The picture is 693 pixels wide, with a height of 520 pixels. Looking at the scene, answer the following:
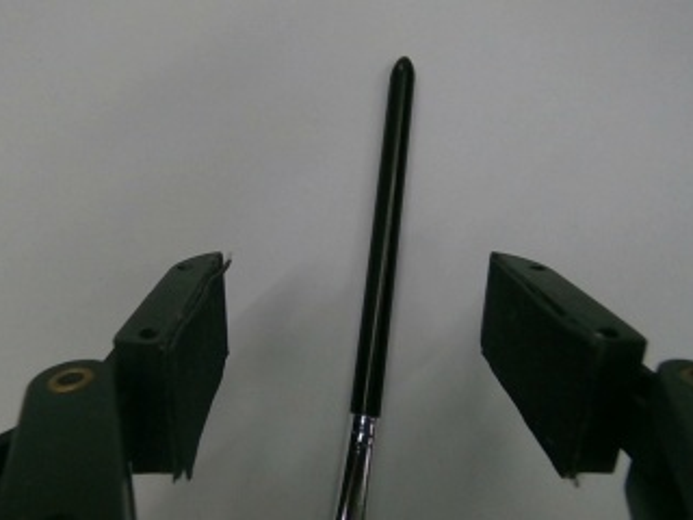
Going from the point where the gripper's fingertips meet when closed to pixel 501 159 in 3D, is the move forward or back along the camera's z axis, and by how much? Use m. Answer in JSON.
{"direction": "forward", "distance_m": 0.022}

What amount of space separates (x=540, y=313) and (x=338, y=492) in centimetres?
6.5

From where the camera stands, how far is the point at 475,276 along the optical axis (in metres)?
0.125

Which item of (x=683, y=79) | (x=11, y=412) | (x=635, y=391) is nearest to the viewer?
(x=635, y=391)

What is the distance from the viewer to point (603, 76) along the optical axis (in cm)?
14.3

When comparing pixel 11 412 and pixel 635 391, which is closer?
pixel 635 391

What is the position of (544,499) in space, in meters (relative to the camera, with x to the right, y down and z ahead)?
(0.045, 0.055, 0.111)

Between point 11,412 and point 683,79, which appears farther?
point 683,79

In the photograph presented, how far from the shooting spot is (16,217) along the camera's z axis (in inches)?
5.02

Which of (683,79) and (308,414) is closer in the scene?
(308,414)

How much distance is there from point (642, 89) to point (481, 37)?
48mm

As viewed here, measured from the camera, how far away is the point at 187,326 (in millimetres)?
70

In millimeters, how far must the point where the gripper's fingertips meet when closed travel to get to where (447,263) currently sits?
29

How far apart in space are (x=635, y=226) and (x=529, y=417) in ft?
0.243

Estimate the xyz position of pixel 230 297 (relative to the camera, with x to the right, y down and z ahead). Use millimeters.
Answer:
(-31, 10, 122)

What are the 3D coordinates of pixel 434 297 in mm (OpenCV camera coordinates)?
(22, 10, 123)

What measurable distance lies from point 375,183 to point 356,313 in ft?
0.122

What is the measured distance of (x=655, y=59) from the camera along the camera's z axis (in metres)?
0.144

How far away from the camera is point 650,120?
139mm

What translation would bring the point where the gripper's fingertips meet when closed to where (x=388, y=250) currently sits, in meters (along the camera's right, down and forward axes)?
(0.010, -0.009, 0.011)

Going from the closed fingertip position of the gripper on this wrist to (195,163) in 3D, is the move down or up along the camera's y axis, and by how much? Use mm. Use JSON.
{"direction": "up", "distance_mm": 34}

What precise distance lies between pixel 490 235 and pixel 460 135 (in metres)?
0.031

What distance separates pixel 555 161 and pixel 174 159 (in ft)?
0.355

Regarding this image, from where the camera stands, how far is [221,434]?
11.3 centimetres

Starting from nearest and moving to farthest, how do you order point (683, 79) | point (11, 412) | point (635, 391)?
point (635, 391) → point (11, 412) → point (683, 79)

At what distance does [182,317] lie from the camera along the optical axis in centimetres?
7.0

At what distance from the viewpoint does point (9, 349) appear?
0.117 metres
